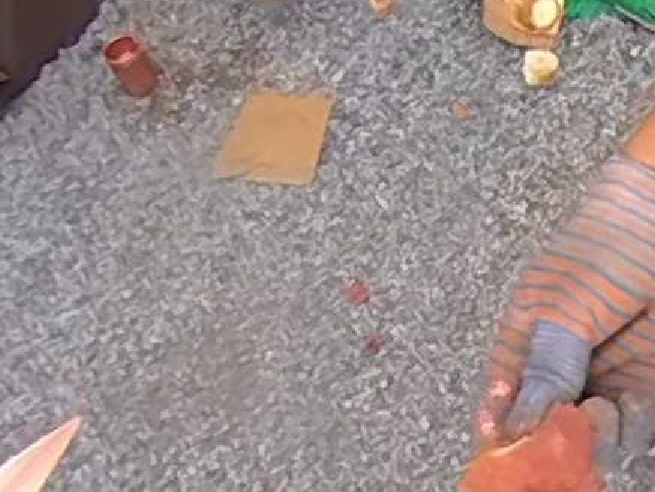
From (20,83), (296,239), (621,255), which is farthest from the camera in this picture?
(20,83)

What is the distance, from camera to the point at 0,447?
1242 mm

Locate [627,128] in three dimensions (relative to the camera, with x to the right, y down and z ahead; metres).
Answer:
(0.440, -0.172, 1.306)

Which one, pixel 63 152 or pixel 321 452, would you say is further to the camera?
pixel 63 152

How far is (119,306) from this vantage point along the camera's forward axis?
4.288ft

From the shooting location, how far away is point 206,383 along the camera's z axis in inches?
48.67

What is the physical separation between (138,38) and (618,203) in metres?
1.202

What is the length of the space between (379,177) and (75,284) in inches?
16.97

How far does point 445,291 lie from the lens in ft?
4.080

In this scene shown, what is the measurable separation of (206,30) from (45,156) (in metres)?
0.308

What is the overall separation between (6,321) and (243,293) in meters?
0.307

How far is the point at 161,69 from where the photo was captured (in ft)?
4.848

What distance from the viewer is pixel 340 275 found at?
1.276m

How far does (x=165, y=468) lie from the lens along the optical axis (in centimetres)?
119.6

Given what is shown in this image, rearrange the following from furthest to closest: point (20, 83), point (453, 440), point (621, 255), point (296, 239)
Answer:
point (20, 83), point (296, 239), point (453, 440), point (621, 255)

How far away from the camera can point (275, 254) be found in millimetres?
1302

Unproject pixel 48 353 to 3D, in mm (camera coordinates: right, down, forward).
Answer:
(-349, 133, 1291)

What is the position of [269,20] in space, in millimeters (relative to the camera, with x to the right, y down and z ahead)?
(-92, -366, 1512)

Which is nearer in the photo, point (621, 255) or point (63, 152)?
point (621, 255)

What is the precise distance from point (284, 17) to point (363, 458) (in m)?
0.728

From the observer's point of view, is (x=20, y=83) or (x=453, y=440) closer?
(x=453, y=440)

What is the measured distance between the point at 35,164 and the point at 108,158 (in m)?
0.104

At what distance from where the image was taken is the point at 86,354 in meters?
1.285
